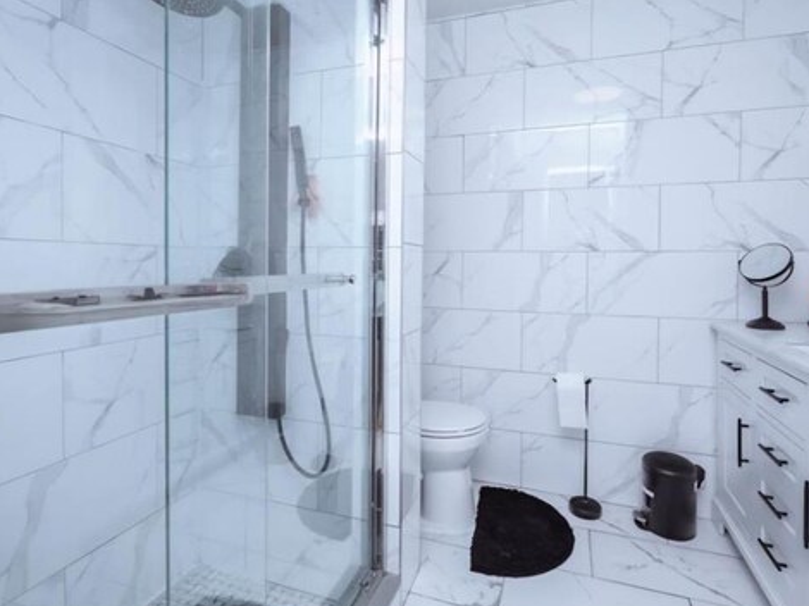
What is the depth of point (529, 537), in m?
1.386
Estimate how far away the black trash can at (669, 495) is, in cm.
165.8
